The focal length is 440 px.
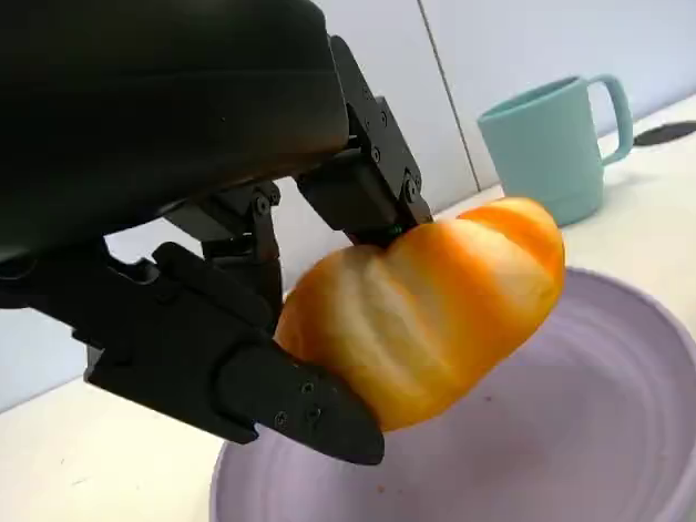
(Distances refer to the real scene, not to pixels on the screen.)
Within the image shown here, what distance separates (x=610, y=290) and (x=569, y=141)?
0.522 ft

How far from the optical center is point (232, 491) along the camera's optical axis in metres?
0.190

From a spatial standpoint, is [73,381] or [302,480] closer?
[302,480]

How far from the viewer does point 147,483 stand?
268 millimetres

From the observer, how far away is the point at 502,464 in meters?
0.172

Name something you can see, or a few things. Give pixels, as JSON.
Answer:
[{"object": "bread", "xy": [426, 308]}]

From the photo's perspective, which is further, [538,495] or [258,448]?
[258,448]

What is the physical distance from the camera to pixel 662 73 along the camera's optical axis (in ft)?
1.623

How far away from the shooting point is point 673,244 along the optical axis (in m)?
0.265

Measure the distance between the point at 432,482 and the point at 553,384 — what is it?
0.070m

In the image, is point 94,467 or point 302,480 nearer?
point 302,480

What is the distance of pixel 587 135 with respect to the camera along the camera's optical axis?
32.1cm

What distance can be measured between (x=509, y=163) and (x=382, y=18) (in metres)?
0.207

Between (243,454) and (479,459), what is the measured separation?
0.110 meters

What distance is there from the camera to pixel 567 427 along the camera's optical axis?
0.569 feet

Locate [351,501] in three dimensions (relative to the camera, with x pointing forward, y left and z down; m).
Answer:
(0.188, -0.002, 0.105)

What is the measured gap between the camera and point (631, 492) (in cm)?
13.9

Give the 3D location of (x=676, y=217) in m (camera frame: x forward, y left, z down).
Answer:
(0.290, -0.224, -0.030)
